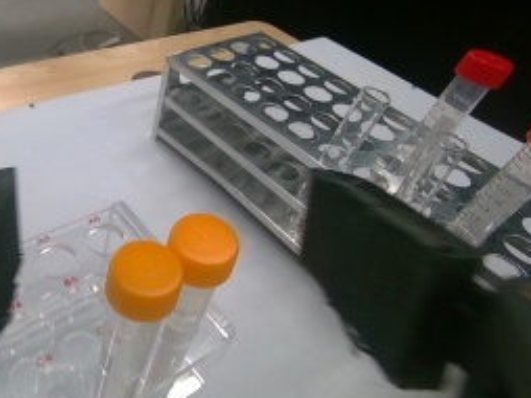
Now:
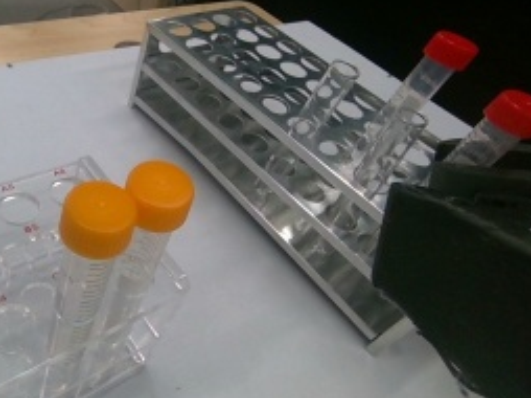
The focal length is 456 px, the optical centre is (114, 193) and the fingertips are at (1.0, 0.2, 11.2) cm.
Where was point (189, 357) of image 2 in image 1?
out of view
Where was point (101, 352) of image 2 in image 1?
out of view
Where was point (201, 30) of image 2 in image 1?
[220, 60]
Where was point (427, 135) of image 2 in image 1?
[468, 154]
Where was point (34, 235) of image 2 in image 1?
[74, 288]
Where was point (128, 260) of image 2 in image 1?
[174, 315]
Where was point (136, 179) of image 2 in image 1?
[179, 233]
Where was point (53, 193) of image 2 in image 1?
[89, 242]
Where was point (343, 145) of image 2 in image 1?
[378, 170]
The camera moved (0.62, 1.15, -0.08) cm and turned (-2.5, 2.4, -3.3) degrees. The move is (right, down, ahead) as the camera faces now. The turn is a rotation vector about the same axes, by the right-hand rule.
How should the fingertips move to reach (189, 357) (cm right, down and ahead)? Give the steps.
In image 1: out of view, so can't triangulate
Depth by eye: about 23.0 cm
Right of the camera = (x - centre x) * depth / focal length = (189 - 114) * 23.0 / 456 = 3.8 cm
Down from the camera = (y - centre y) * depth / focal length = (357 - 193) * 23.0 / 456 = 8.3 cm
From the fingertips = (right, down, depth) - fingertips = (3.8, 8.3, 23.0) - (1.0, 0.2, 11.2) = (2.8, 8.1, 11.8) cm
Would the fingertips close on that exact spot? no
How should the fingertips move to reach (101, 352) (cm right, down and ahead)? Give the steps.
In image 1: out of view, so can't triangulate
Depth by eye: about 18.7 cm
Right of the camera = (x - centre x) * depth / focal length = (101 - 114) * 18.7 / 456 = -0.5 cm
Down from the camera = (y - centre y) * depth / focal length = (352 - 193) * 18.7 / 456 = 6.5 cm
From the fingertips = (right, down, depth) - fingertips = (-0.5, 6.5, 18.7) - (1.0, 0.2, 11.2) = (-1.5, 6.3, 7.5) cm
Would the fingertips close on that exact spot? no
